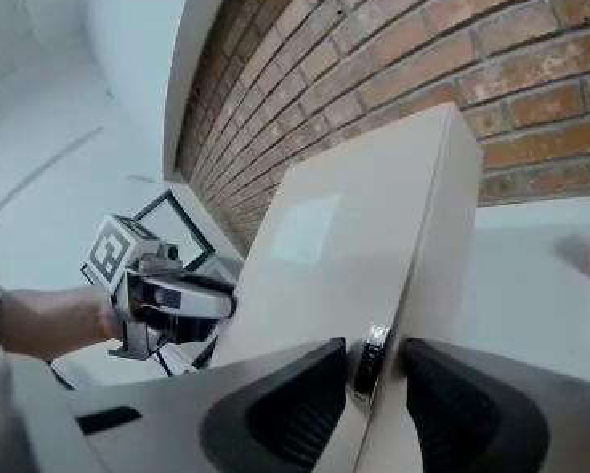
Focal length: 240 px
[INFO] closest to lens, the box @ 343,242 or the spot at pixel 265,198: the box @ 343,242
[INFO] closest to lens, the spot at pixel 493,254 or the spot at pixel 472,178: the spot at pixel 472,178
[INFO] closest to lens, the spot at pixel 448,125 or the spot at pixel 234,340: the spot at pixel 448,125
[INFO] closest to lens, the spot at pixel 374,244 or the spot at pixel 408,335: the spot at pixel 408,335
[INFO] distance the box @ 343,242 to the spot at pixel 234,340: 15.3 centimetres
